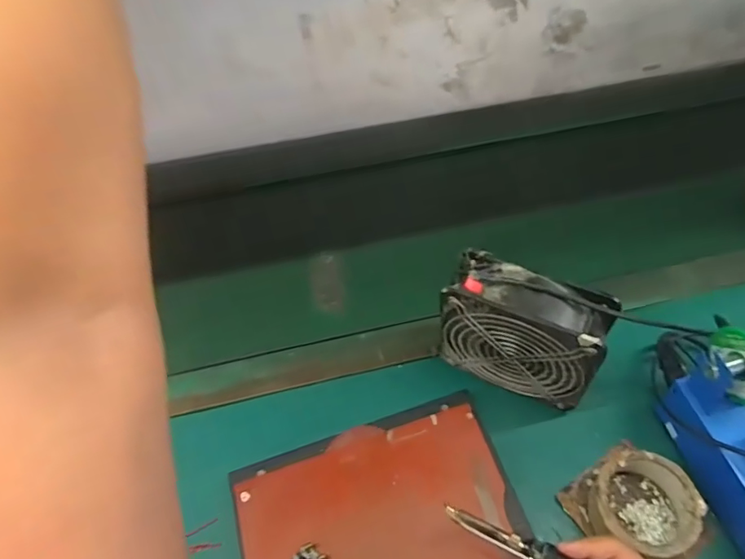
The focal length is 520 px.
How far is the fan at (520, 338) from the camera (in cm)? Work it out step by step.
Endpoints: (440, 297), (606, 357)
Real size ~ 17.0 cm
Size in the image = sqrt((606 - 440)**2 + (357 - 297)**2) = 177 px
Depth = focal length * real size / size in the image = 520 * 17.0 / 177 = 49.9 cm
